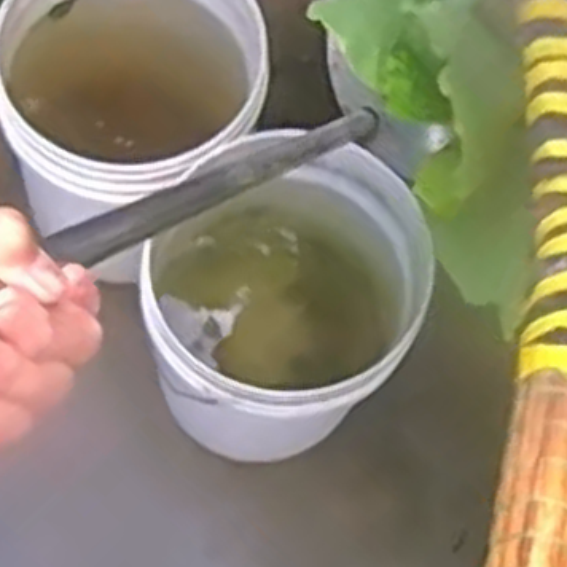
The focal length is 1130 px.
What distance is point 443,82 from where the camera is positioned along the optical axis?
31.31 inches

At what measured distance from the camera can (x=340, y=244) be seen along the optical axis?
1.45 metres

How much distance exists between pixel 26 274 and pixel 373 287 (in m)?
1.12

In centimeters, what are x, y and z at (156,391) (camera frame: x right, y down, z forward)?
(-16.0, 13.6, 142.2)

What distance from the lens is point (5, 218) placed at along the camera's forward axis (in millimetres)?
362

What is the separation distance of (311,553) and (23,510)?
0.40 m

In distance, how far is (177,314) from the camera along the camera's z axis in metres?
1.46

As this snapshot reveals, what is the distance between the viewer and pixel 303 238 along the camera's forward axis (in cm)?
144.5

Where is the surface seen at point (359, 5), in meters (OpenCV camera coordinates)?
(0.054, -0.207, 0.893)

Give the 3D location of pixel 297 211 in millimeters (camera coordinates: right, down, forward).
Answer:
(14, -87, 1423)

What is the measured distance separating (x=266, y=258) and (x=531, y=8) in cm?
78.1

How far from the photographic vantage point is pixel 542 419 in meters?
0.55

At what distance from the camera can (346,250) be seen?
4.767 feet

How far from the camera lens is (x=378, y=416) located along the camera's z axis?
5.101ft

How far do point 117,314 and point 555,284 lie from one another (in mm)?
910

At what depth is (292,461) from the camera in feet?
5.12
